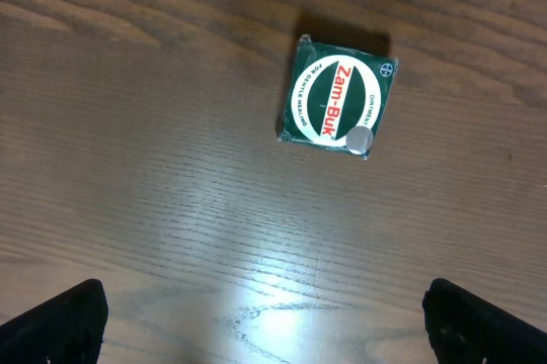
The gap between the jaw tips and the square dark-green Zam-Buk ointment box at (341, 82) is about 14.9 centimetres.
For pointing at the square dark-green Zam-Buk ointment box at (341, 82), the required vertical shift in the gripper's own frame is up.
